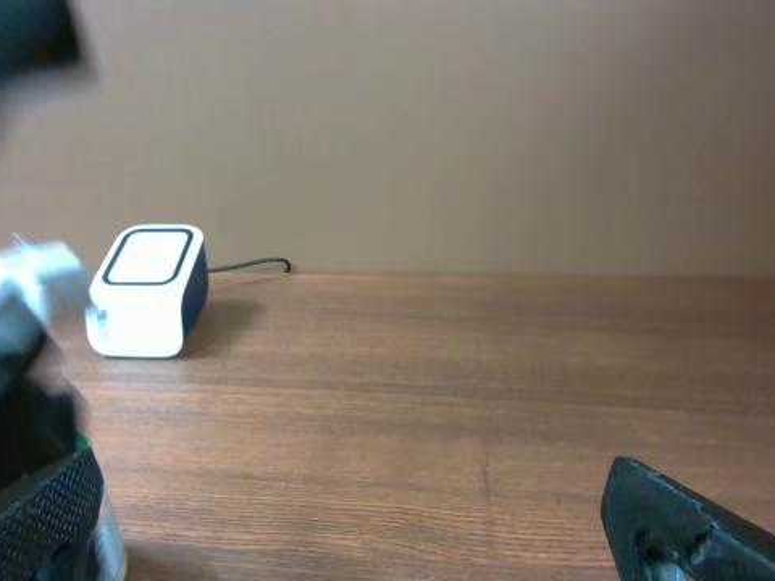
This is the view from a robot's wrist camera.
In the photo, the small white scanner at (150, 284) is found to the left of the gripper.
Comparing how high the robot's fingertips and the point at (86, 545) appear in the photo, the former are higher.
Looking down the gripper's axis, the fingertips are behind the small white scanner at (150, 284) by 0.36 m.
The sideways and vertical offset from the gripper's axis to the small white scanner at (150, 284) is 0.18 m to the left and 0.12 m down.
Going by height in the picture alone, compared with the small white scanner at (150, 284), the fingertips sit lower.
